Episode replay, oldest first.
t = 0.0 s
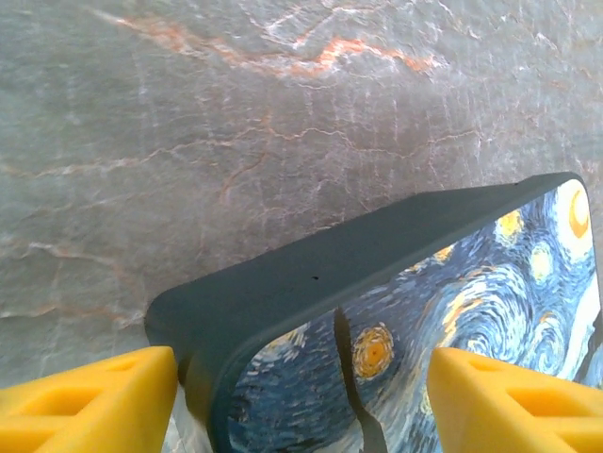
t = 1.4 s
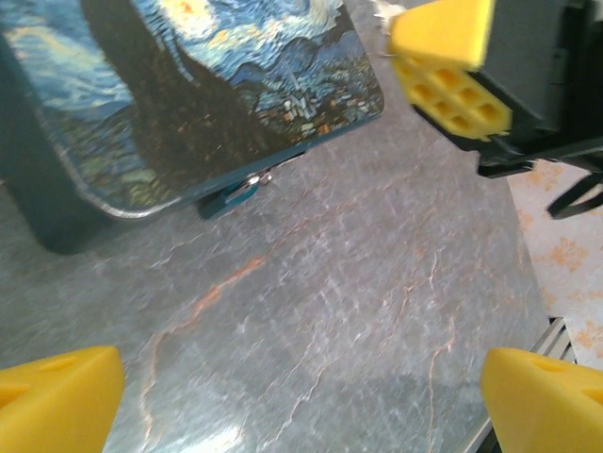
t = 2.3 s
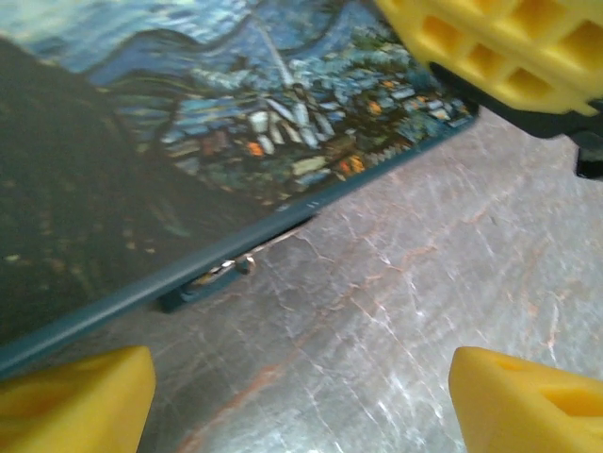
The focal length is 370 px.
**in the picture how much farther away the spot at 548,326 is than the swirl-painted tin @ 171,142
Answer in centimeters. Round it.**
It's 18 centimeters farther away.

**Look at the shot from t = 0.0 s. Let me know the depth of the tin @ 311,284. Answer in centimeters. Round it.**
Looks like 10 centimeters.

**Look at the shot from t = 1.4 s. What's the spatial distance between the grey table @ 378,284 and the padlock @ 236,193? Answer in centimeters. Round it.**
It's about 16 centimeters.

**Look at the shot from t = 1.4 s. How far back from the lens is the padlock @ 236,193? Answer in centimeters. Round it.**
About 18 centimeters from the camera.

